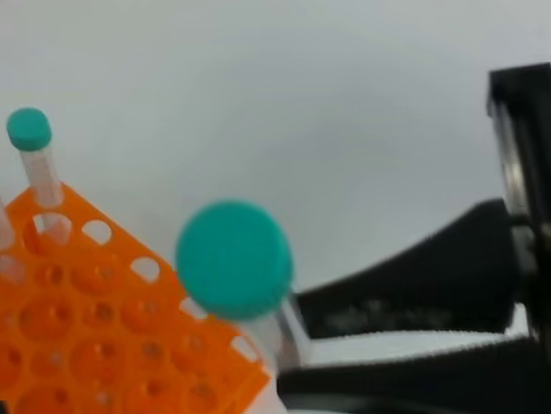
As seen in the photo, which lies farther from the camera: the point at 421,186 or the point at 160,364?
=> the point at 421,186
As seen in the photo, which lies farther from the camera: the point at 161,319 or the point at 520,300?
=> the point at 161,319
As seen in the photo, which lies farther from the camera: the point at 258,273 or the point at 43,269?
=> the point at 43,269
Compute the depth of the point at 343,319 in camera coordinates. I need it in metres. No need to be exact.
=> approx. 0.23 metres
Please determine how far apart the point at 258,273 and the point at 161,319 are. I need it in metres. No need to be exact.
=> approx. 0.26 metres
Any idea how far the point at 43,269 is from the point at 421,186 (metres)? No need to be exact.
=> approx. 0.24 metres
